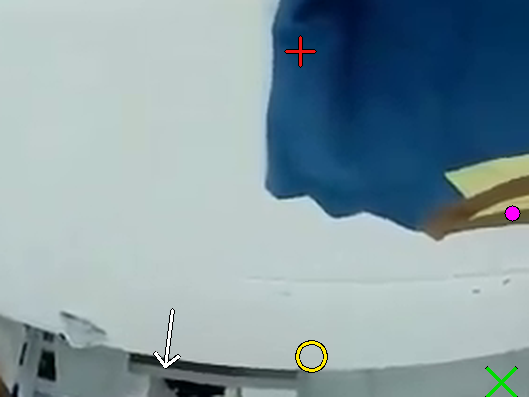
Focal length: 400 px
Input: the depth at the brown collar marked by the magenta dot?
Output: 9.3 inches, roughly.
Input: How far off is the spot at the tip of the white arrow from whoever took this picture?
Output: Approximately 80.1 inches.
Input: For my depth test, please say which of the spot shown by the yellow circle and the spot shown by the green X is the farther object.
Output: The spot shown by the green X is the farther one.
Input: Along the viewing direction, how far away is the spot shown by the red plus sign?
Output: That's 5.3 inches.
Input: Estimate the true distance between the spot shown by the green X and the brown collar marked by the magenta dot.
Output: Approximately 37.0 inches.
